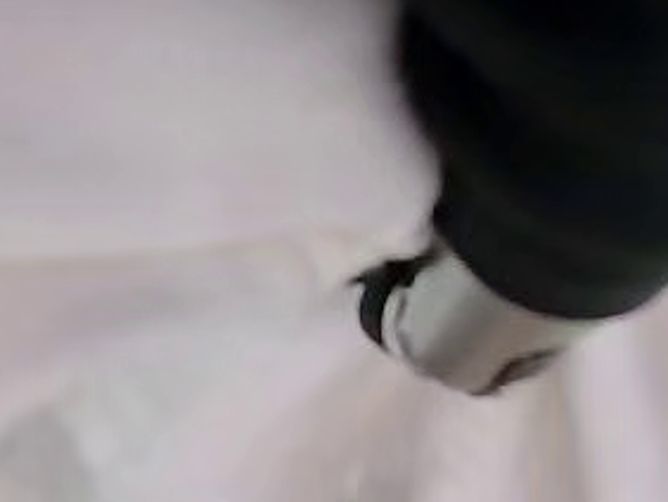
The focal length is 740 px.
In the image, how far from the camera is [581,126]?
0.07 metres

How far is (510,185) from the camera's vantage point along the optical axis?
0.07 meters

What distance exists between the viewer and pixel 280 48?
0.08 meters

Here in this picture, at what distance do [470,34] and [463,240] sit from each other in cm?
2.4

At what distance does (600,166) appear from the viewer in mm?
70

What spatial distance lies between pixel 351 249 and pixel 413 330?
16 millimetres

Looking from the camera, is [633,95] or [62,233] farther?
[62,233]

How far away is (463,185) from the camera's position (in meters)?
0.08

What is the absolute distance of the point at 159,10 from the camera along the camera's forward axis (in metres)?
0.08

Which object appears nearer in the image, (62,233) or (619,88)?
(619,88)

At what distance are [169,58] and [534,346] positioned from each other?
55 millimetres

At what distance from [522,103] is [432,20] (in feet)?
0.04

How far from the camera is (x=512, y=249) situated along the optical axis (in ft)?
0.26

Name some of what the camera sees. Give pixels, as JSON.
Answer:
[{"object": "white garment", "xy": [1, 335]}]

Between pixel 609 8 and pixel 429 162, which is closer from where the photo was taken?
pixel 609 8

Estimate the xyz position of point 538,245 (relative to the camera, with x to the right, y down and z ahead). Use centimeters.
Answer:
(2.1, 0.0, 7.8)

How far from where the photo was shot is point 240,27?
0.251ft

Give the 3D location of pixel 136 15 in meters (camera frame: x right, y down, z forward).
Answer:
(-0.019, -0.023, 0.076)
